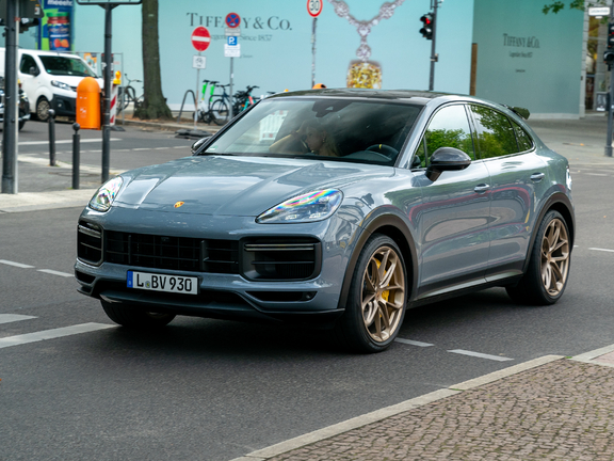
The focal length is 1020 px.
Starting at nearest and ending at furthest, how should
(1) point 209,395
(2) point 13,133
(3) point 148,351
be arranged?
(1) point 209,395 < (3) point 148,351 < (2) point 13,133

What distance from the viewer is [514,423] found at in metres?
4.62

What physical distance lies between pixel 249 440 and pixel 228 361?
149cm

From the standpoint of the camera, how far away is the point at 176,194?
5.91 metres

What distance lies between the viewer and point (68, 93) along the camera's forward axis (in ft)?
95.4

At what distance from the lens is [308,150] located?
22.1ft

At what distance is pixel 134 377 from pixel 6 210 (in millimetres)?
8232

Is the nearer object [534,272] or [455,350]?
[455,350]

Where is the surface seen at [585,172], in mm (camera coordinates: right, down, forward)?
(6282, -1309, 22864)

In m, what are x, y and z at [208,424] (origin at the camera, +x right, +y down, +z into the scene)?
(-0.45, 0.88, 4.66)

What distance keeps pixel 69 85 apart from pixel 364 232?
80.9 ft

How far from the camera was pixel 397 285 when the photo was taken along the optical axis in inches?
248

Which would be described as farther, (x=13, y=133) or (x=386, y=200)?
(x=13, y=133)

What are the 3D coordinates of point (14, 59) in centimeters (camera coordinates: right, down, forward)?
(-409, -239, 1426)

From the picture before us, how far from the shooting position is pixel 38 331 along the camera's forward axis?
6.63 meters

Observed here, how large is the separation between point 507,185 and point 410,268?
1.39 m

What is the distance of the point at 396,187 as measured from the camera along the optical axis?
20.5 ft

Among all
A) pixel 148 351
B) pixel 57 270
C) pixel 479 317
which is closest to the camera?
pixel 148 351

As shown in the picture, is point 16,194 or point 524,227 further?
point 16,194

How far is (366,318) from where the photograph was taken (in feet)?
19.9

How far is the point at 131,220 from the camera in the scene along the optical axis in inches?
230

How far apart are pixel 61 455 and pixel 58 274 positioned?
189 inches

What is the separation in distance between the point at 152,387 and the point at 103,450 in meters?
1.01
